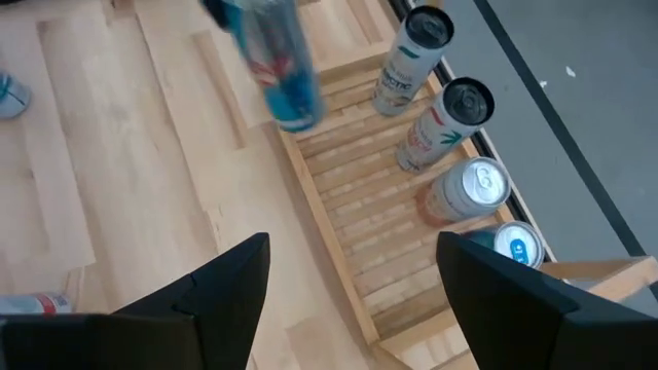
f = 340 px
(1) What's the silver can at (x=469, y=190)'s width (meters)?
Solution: About 0.059 m across.
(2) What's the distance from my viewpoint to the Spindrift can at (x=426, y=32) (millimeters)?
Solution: Around 357 mm.
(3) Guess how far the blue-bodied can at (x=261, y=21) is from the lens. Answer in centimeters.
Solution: Around 23.3 cm.
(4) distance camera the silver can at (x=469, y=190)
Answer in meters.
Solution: The camera is 0.348 m from the silver can at (x=469, y=190).
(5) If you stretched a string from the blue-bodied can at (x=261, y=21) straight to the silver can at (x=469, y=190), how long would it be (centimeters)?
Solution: The distance is about 25.5 cm.
